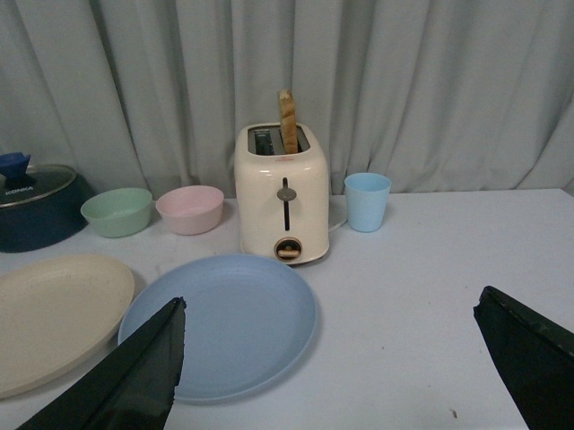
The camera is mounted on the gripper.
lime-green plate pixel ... not in the image
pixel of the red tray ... red tray not found
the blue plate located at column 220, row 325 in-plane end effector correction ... 0.091m left, 0.261m down
